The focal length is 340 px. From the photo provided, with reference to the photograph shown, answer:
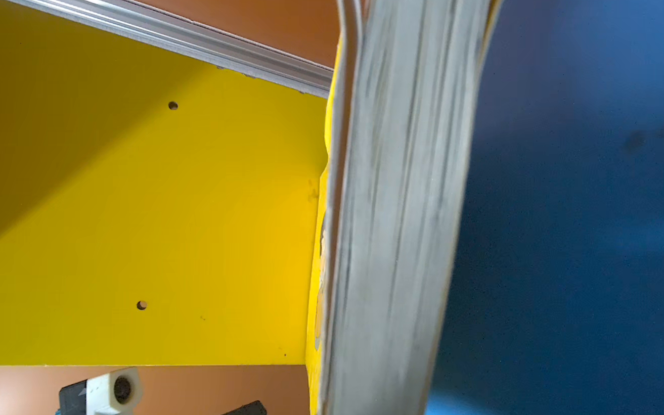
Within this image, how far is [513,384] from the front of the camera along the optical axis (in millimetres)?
95

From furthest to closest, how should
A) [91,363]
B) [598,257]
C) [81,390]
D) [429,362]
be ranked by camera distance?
[81,390] → [91,363] → [598,257] → [429,362]

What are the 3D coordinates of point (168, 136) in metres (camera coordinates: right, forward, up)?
(-0.111, 0.247, 0.044)

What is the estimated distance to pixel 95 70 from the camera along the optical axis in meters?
0.24

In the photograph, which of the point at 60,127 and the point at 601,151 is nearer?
the point at 601,151

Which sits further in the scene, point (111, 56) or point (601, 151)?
point (111, 56)

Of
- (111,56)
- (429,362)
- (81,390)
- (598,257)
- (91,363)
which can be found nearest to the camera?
(429,362)

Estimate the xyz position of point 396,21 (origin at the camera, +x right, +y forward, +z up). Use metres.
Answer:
(0.011, 0.056, 0.028)

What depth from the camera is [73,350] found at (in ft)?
0.71

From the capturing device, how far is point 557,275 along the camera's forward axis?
0.09 m

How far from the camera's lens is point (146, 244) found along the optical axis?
0.23 metres

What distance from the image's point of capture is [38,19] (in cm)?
23.3

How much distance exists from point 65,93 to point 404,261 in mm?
259

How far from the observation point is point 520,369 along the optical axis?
0.09 meters

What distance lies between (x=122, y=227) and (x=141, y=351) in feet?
0.25

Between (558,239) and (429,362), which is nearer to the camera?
(429,362)

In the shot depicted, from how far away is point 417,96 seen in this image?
57 millimetres

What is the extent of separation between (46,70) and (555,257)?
29.0 cm

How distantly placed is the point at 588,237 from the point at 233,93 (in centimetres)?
24.4

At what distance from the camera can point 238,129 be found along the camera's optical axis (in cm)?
26.3

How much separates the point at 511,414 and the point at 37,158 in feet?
0.91

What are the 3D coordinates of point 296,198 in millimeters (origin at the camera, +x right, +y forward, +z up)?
(-27, 271, 6)
